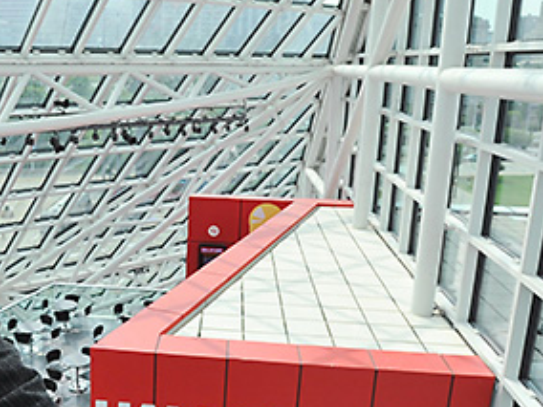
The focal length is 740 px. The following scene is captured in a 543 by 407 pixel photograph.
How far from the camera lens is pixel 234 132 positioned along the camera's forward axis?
2806 cm

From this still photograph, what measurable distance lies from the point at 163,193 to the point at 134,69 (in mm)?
12953

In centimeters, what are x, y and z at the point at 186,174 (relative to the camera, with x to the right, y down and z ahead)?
(-346, -114, 3007)

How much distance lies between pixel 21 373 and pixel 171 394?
309 inches

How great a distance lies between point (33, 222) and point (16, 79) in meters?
7.80

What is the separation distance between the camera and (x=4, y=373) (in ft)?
5.09

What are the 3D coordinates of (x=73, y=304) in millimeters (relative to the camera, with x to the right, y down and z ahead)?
(-6597, 3385, 24094)

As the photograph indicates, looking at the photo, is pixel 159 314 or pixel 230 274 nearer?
pixel 159 314

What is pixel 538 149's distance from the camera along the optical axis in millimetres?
9344

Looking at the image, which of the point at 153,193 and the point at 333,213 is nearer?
the point at 333,213

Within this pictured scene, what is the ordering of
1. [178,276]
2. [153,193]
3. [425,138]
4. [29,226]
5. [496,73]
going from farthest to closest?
[178,276] > [153,193] > [29,226] > [425,138] > [496,73]

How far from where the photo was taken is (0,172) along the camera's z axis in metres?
22.6

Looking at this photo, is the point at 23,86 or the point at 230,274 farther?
the point at 23,86

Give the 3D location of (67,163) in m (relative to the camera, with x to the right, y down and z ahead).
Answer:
(-6.77, -1.36, 24.23)

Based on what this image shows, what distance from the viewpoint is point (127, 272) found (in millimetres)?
37251

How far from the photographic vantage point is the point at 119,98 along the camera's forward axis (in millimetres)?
23248

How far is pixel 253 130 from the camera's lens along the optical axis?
29.0 metres

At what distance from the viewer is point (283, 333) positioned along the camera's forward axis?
10516 mm

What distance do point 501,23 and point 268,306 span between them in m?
5.08

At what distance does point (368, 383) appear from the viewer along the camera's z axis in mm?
9133

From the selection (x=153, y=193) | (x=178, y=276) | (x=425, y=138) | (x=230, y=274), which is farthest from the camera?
(x=178, y=276)

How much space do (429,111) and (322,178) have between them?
620 inches

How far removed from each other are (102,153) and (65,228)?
465 centimetres
